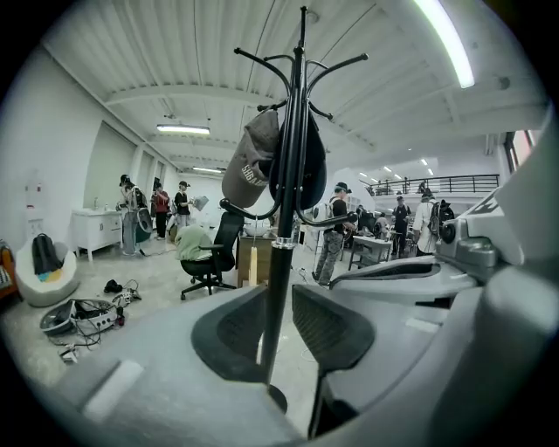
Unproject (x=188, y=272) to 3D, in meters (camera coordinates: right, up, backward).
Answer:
(-0.940, -0.518, -1.158)

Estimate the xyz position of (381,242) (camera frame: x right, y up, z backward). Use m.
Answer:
(2.034, -0.391, -2.247)

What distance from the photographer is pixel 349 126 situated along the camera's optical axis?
82.83 inches

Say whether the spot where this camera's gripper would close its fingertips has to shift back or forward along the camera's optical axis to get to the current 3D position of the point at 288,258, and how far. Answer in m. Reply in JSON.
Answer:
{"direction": "forward", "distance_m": 0.186}

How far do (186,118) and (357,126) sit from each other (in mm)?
3591

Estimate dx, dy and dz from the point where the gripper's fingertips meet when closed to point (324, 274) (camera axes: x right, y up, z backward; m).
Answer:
(0.721, -0.789, -1.889)

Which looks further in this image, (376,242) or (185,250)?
(376,242)

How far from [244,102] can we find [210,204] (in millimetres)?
3844

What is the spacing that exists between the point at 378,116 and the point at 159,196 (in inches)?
206.40

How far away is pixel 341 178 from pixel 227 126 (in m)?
3.677

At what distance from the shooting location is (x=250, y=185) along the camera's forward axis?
0.317m

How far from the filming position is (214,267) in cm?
129.9

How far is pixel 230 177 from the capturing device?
332mm

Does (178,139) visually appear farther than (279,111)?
Yes

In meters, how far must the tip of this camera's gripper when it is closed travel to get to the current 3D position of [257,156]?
0.268

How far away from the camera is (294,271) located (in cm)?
244.3

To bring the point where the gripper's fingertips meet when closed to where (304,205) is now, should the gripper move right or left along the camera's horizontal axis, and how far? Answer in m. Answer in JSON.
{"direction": "right", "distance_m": 0.055}

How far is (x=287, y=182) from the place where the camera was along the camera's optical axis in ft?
0.933

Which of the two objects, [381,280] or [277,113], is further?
[277,113]

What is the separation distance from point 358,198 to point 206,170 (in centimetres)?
568.7

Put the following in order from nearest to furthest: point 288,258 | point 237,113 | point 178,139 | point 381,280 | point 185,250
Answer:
point 381,280
point 288,258
point 185,250
point 237,113
point 178,139

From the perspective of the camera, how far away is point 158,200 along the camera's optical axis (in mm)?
2841

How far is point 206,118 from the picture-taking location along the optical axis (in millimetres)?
2182

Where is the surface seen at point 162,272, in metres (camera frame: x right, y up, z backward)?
(-1.833, -0.784, -1.588)

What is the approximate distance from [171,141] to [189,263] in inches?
148.14

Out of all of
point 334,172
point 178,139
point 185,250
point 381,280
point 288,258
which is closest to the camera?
point 381,280

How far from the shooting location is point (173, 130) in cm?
200.3
